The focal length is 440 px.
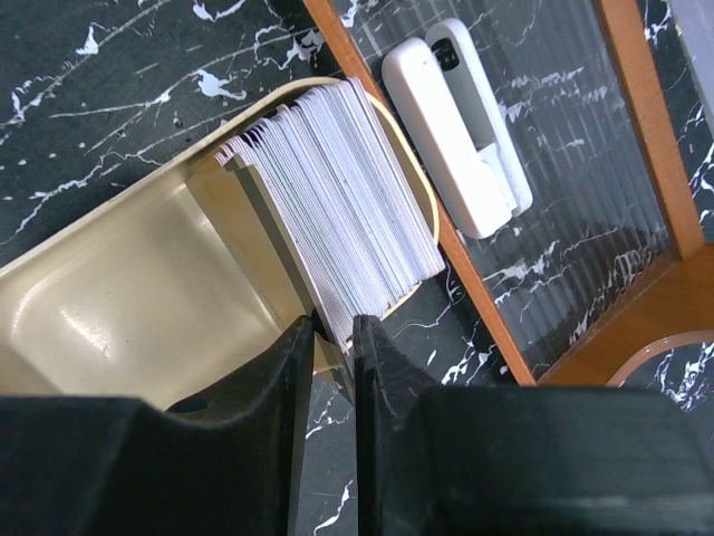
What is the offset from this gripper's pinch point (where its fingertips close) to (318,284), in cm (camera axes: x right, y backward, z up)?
(-0.7, -1.5, 1.2)

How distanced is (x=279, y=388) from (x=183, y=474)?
4.7 centimetres

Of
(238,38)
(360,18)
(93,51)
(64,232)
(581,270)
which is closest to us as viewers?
(64,232)

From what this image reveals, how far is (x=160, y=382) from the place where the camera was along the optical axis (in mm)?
197

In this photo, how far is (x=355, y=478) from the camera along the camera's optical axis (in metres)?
0.25

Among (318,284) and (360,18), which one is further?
(360,18)

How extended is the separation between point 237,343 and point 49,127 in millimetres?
117

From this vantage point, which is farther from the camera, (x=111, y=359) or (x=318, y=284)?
(x=111, y=359)

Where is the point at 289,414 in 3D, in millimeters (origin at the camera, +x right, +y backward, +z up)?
(-12, -76, -25)

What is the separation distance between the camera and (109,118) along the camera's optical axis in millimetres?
177

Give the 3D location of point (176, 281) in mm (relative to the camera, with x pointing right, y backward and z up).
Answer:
(-80, -194, -4)

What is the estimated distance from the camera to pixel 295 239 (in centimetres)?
15.5

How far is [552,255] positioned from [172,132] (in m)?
0.24

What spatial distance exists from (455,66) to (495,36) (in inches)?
2.23

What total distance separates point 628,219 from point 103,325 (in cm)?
32.9

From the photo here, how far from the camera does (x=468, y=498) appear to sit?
0.03m

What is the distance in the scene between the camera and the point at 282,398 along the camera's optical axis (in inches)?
3.08

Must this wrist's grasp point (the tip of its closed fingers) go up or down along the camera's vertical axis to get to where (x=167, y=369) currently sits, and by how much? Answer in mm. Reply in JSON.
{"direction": "down", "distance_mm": 27}

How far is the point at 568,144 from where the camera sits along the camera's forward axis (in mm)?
279

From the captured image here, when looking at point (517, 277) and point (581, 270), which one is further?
point (581, 270)

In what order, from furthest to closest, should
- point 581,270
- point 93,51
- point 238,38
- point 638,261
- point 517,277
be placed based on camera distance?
point 638,261, point 581,270, point 517,277, point 238,38, point 93,51

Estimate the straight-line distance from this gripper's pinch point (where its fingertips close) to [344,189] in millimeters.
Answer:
49

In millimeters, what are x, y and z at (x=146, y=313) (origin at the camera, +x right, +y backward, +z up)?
(-92, -190, -18)

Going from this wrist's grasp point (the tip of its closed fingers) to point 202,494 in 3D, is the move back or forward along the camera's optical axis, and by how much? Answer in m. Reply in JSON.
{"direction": "back", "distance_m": 0.109}

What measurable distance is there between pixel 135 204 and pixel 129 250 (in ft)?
0.06

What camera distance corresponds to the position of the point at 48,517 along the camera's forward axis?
2.8cm

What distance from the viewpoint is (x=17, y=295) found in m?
0.17
